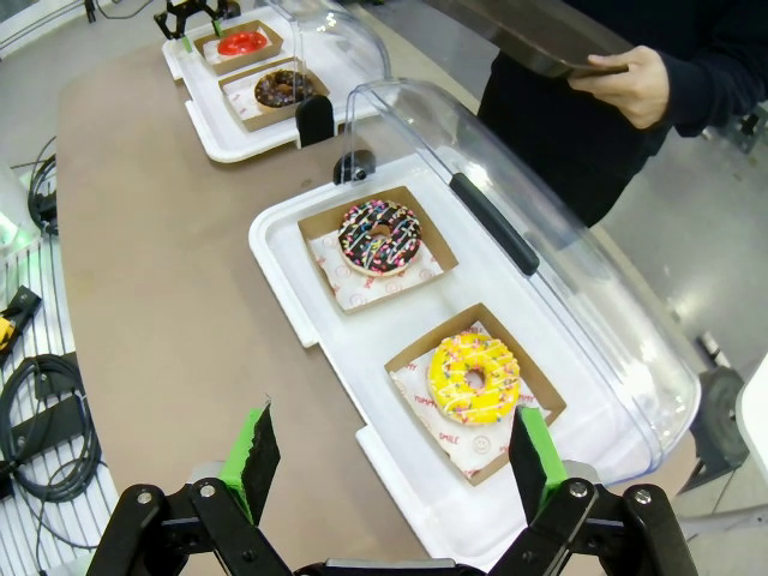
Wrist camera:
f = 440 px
A list sorted from nearest to farthest from the camera puts the yellow donut at pixel (468, 353) before the sprinkled chocolate donut at pixel (276, 87). Is that order correct or wrong?
A) correct
B) wrong
Answer: A
Suppose the robot picks up the sprinkled chocolate donut at pixel (276, 87), then the yellow donut at pixel (468, 353). Which way does its hand move between the picks, left or right?
A) left
B) right
Answer: B
Suppose another picture is butted against this photo's right edge. Is the brown cardboard box at pixel (540, 384) nearer that shared border than the opposite edge?
A) yes
B) no
Answer: A
If this photo were flipped vertically, top to bottom, would the yellow donut at pixel (468, 353) be on the left or right side of the sprinkled chocolate donut at pixel (276, 87)?
A) left
B) right
Answer: B
If I push the brown cardboard box at pixel (540, 384) from its left side, will it move away from the centre or toward the centre of the photo?
A) away from the centre
B) toward the centre
Answer: A
